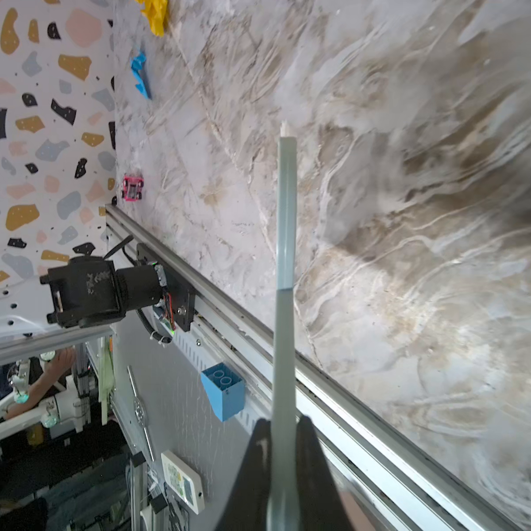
If a detector's box slid from the blue block @ <223, 384> onto the blue scrap @ <137, 61> by mistake, did it slide right or left?
a) right
b) left
b
Hooking the blue scrap @ <137, 61> and towing it leftward across the picture would take it which way, away from the centre or toward the centre?
a) away from the centre
b) toward the centre
a
